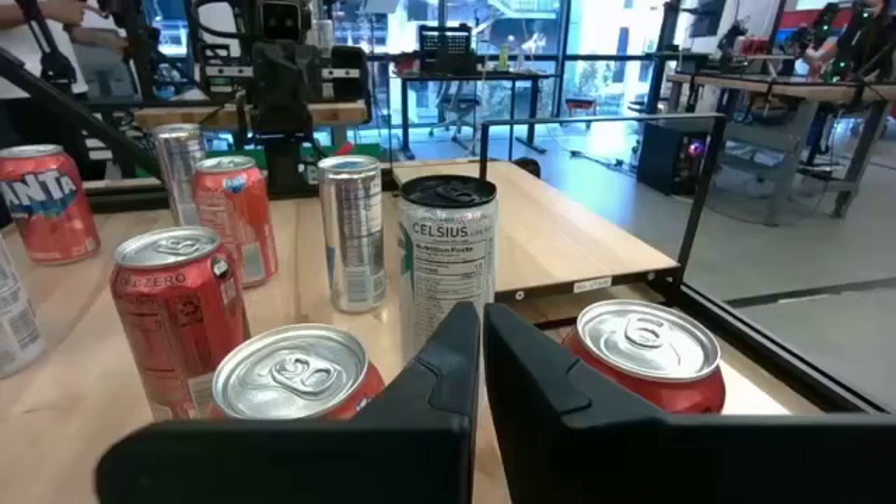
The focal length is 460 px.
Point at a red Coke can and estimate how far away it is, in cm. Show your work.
Position in the image: (228, 179)
Opposite edges: (225, 158), (244, 286)
Size in pixels = sqrt((244 - 225)^2 + (286 - 158)^2) = 129 px
Physical size: about 12.3 cm
Depth = focal length * physical size / size in pixels = 460 * 12.3 / 129 = 43.9 cm
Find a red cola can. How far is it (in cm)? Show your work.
Position in the image: (42, 188)
Opposite edges: (27, 146), (66, 263)
Size in pixels = sqrt((66 - 27)^2 + (263 - 146)^2) = 123 px
Physical size: about 12.9 cm
Depth = focal length * physical size / size in pixels = 460 * 12.9 / 123 = 48.2 cm
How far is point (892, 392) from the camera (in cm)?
144.8
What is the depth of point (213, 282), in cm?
25.6
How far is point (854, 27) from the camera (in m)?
2.60
